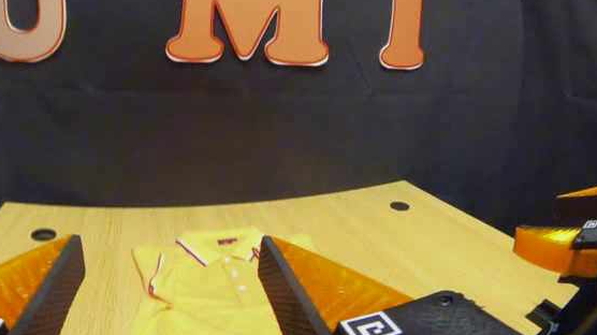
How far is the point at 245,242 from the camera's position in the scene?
0.693 m

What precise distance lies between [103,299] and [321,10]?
778 mm

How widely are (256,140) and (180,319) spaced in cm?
48.5

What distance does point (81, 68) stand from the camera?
564mm

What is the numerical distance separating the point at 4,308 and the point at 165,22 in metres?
0.672

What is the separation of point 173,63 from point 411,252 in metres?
0.684

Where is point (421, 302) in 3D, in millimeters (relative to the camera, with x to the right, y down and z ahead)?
(45, 52, 103)

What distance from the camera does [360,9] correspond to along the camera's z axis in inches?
29.17

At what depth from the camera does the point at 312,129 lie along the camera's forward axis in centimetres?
83.5

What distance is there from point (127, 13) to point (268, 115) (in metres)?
0.406

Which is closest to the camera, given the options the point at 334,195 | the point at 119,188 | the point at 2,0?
the point at 2,0

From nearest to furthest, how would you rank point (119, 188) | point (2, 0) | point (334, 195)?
point (2, 0), point (119, 188), point (334, 195)

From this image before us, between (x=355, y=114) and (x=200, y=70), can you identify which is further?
(x=355, y=114)

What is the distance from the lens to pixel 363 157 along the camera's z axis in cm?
93.7

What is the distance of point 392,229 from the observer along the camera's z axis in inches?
31.20

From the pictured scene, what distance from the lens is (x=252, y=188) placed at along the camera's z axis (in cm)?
85.5

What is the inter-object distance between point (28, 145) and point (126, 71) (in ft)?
1.003

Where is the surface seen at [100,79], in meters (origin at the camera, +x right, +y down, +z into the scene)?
(-0.401, -0.198, 0.593)

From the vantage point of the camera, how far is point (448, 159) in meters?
1.096

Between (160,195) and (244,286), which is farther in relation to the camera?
(160,195)

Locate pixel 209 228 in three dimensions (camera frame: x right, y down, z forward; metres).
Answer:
(-0.185, 0.155, 0.731)

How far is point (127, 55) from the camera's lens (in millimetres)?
593

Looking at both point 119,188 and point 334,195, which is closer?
point 119,188
